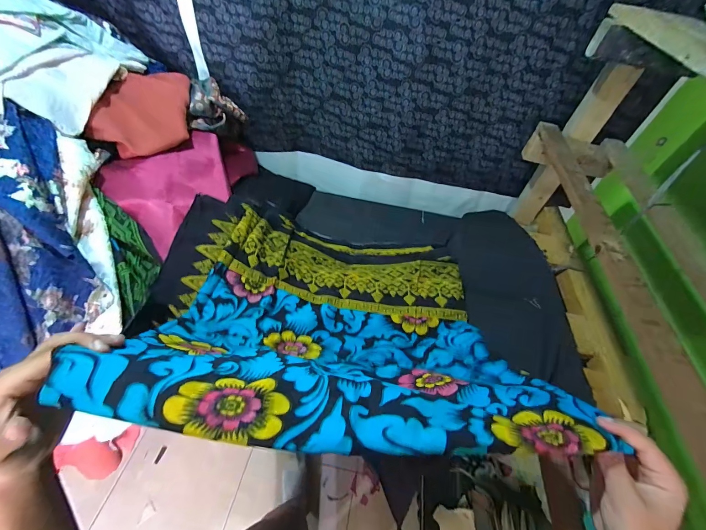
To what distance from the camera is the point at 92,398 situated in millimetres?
234

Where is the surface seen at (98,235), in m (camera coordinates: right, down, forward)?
(-0.408, -0.047, 0.501)

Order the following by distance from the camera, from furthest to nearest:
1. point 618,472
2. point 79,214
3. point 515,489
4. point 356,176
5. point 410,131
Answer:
1. point 356,176
2. point 410,131
3. point 515,489
4. point 79,214
5. point 618,472

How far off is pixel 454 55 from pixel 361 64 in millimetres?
212

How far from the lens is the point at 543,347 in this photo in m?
0.60

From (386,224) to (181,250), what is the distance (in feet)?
1.56

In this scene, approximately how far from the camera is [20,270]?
43.9 centimetres

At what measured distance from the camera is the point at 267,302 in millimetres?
528

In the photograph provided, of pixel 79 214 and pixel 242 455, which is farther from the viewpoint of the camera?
pixel 242 455

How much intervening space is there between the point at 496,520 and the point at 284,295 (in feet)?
1.94

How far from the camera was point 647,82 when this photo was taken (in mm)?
668

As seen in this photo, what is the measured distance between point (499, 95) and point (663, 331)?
2.013 feet

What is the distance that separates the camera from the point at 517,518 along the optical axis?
1.959 feet

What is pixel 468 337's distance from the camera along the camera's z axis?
512 mm

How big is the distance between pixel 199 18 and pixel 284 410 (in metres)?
0.86

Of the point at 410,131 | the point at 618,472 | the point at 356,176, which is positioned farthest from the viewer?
the point at 356,176

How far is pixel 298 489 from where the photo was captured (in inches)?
42.39

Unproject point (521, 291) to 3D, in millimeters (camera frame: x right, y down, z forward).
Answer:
(359, 56, 668)

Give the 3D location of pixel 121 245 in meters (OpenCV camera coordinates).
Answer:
(-0.384, -0.032, 0.520)

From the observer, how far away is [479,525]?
0.62 m

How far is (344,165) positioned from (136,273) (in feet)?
2.19

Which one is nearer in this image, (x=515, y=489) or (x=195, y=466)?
(x=515, y=489)
